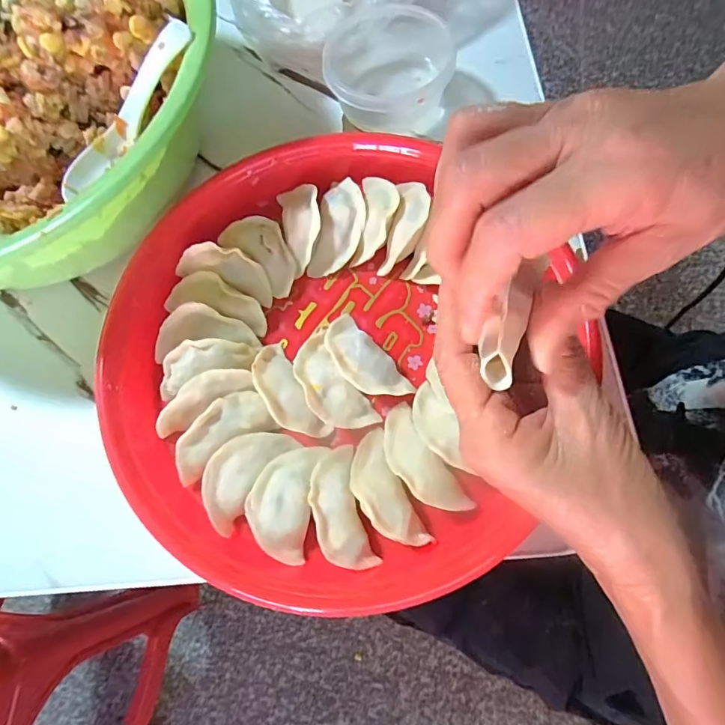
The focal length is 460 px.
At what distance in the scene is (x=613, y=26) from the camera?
1.138m

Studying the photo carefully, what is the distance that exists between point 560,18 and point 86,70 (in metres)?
1.296

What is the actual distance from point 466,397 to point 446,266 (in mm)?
55

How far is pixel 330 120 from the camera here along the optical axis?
0.390 metres

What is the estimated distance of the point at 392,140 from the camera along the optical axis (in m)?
0.342

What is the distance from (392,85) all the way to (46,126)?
0.266m

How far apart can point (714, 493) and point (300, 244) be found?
295 millimetres

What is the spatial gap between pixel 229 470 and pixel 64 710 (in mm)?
955

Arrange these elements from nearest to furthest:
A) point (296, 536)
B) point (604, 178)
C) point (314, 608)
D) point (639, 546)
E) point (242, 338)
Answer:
point (604, 178) → point (639, 546) → point (314, 608) → point (296, 536) → point (242, 338)

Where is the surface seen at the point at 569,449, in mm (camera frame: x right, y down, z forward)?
(82, 34, 179)

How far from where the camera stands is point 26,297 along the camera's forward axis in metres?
0.358

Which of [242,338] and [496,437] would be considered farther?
[242,338]

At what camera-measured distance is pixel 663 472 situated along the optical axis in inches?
12.25

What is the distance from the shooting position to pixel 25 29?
0.917ft

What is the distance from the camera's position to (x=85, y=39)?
11.24 inches

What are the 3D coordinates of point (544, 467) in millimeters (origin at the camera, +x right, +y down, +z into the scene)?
(72, 41, 179)

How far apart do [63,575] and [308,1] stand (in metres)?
0.489

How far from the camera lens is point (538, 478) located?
180 mm

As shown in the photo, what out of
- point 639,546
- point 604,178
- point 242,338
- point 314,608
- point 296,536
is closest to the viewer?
point 604,178

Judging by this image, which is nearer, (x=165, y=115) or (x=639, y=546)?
(x=639, y=546)

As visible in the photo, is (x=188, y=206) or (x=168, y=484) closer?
(x=168, y=484)

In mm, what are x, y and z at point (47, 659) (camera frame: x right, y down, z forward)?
(-410, 387, 593)

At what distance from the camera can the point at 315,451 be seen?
0.294 meters
